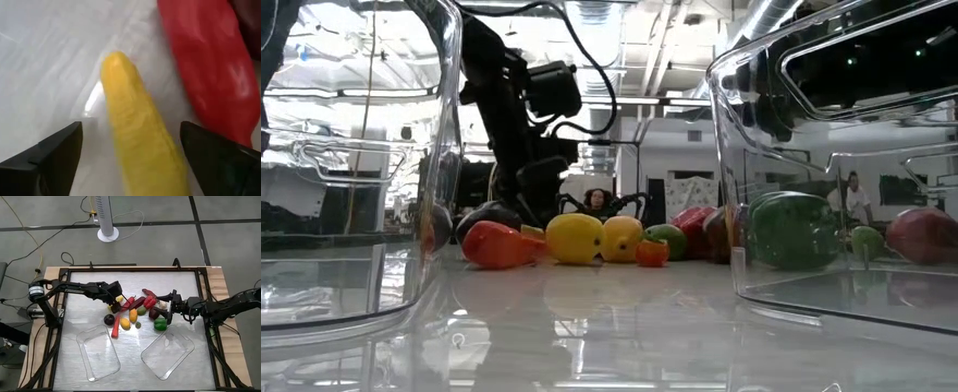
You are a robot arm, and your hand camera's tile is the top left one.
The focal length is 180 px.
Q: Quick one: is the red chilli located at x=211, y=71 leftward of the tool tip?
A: Nope.
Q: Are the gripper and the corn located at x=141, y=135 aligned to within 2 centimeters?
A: Yep.
